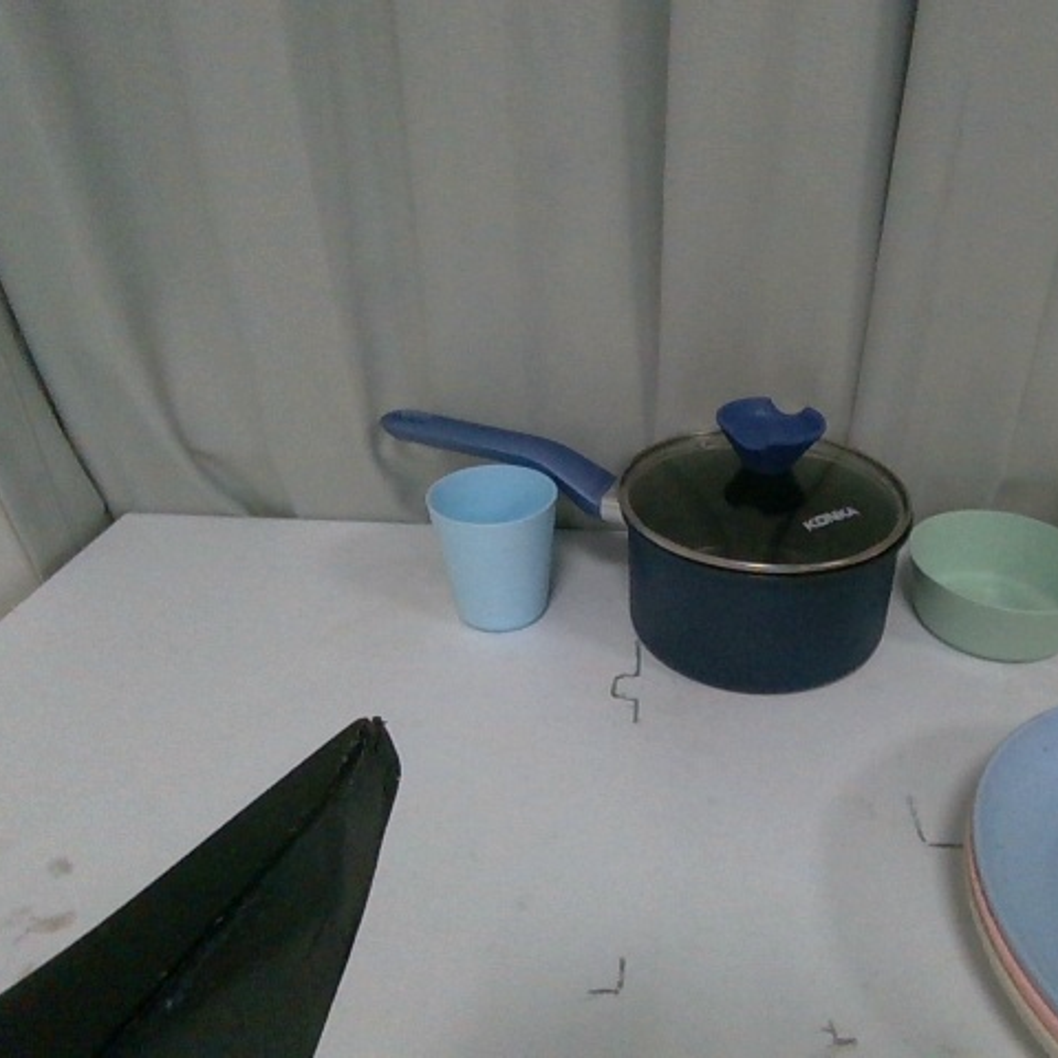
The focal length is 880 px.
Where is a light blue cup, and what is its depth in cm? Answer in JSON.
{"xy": [494, 585], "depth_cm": 52.7}
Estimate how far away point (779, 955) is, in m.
0.36
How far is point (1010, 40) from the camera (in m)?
0.44
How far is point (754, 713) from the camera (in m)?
0.49
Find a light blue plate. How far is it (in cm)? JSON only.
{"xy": [1043, 825], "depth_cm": 40.9}
